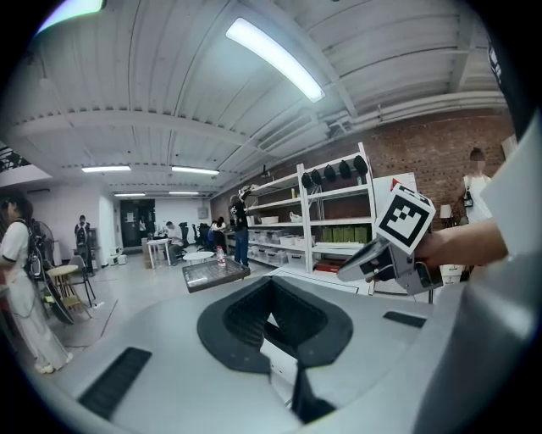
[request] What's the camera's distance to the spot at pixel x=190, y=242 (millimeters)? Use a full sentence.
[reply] Along the camera's viewing axis, the spot at pixel x=190, y=242 is 5870 millimeters out.
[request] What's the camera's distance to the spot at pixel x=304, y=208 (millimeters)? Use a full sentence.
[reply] Along the camera's viewing axis, the spot at pixel x=304, y=208 is 2004 millimeters out.
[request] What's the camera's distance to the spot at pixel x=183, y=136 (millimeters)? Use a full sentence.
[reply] Along the camera's viewing axis, the spot at pixel x=183, y=136 is 2039 millimeters out.
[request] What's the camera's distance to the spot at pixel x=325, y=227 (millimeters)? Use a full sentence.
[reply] Along the camera's viewing axis, the spot at pixel x=325, y=227 is 2053 millimeters out.
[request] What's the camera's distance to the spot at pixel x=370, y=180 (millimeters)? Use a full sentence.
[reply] Along the camera's viewing axis, the spot at pixel x=370, y=180 is 1278 millimeters out.
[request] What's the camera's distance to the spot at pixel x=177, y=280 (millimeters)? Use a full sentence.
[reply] Along the camera's viewing axis, the spot at pixel x=177, y=280 is 2314 millimeters out.
